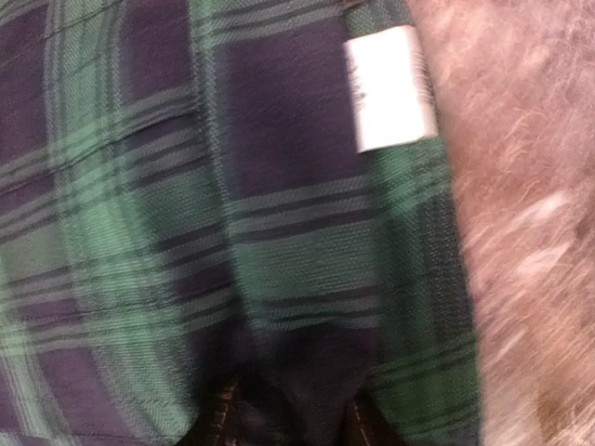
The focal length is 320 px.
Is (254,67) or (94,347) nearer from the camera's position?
(254,67)

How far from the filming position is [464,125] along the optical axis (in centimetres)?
8.1

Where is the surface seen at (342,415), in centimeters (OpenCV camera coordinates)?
(1.6, 5.7, 8.2)

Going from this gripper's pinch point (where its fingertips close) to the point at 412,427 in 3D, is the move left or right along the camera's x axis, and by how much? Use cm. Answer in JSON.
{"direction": "right", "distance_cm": 4.2}

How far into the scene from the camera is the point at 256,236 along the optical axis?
8.6 centimetres

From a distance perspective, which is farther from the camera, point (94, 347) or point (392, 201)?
point (94, 347)

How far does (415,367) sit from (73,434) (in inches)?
6.33

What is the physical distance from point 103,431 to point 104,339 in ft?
0.178

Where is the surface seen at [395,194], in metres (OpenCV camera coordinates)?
(0.028, -0.008, 0.080)

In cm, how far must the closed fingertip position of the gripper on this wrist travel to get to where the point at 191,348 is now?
3.4

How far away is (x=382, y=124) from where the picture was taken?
0.077m

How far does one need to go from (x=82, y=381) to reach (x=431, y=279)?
139mm

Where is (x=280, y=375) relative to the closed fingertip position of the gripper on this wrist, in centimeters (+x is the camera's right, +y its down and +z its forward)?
(-0.3, -0.4, -0.1)

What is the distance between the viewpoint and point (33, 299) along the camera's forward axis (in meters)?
0.101

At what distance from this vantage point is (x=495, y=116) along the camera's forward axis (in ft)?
0.260

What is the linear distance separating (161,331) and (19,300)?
0.077 meters

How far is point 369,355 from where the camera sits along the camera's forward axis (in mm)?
87

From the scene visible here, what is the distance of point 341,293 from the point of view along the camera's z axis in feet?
0.281

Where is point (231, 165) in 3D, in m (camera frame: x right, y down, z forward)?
(-0.016, -0.016, 0.085)

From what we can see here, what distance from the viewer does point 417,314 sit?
0.277ft

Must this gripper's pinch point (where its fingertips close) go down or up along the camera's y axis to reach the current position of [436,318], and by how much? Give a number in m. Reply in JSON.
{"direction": "up", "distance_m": 0.024}

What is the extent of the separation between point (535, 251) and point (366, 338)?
0.210 feet

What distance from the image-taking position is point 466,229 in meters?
0.086
